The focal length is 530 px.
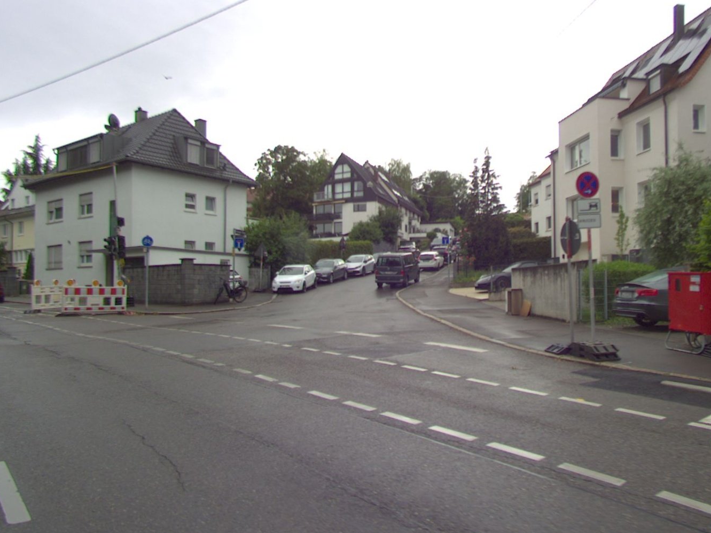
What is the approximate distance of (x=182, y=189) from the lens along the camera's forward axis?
3363 cm

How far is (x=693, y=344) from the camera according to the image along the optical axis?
8.57 metres

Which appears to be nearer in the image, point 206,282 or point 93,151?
point 206,282

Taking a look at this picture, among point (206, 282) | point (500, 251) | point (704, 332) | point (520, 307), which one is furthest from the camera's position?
point (500, 251)

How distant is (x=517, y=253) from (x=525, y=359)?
29.3 metres

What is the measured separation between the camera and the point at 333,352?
9.99 metres

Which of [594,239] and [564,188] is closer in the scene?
[594,239]

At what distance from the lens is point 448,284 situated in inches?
1209

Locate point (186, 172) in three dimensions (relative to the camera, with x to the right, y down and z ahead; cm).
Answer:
(-1012, -553, 3325)

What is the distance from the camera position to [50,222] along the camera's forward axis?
37982 millimetres

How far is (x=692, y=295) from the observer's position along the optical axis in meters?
8.11

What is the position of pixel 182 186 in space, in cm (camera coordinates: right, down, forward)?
(-1044, -476, 3360)

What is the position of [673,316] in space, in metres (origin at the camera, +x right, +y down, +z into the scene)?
(5.33, 0.81, 8.51)

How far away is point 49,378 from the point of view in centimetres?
822

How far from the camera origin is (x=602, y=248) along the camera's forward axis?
88.2 feet

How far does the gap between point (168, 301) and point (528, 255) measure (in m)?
23.9

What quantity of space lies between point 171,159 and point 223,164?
3977 mm

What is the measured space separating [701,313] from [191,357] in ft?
28.2

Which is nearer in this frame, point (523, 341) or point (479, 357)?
point (479, 357)

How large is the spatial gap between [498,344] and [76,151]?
111 ft

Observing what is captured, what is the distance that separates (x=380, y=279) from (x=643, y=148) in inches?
622

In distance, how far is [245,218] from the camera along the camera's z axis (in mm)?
37162

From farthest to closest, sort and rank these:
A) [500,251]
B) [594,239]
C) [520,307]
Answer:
[500,251] → [594,239] → [520,307]
